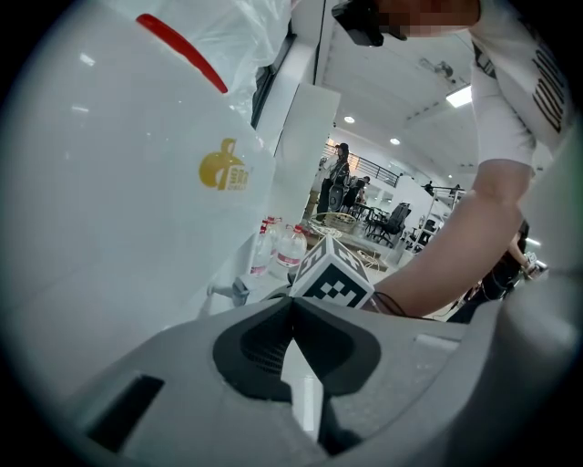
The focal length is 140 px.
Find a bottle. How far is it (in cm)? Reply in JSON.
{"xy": [292, 247], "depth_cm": 123.1}
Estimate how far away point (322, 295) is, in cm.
11.9
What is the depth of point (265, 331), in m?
0.071
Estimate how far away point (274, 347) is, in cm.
7.8
